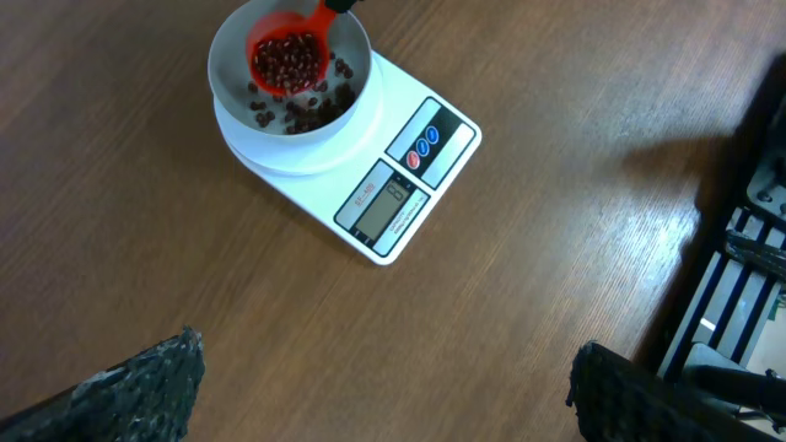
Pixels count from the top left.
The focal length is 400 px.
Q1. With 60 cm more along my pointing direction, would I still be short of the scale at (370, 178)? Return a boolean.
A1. false

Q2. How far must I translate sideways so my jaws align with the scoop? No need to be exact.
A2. 8 cm left

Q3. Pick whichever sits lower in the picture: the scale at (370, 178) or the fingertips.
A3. the fingertips

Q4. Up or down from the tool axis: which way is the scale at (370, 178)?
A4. down

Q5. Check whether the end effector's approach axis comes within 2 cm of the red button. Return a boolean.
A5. false

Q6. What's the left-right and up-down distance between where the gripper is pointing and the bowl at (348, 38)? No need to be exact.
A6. 4 cm left, 6 cm up

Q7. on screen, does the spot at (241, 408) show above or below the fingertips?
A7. below

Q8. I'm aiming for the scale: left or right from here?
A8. left

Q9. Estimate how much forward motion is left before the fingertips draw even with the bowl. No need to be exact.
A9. roughly 28 cm

